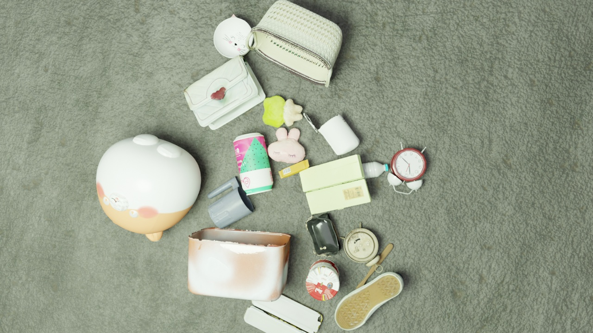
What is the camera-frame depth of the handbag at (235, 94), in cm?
120.1
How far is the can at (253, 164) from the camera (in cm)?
119.8
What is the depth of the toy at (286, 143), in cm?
121.1
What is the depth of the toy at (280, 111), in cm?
121.2
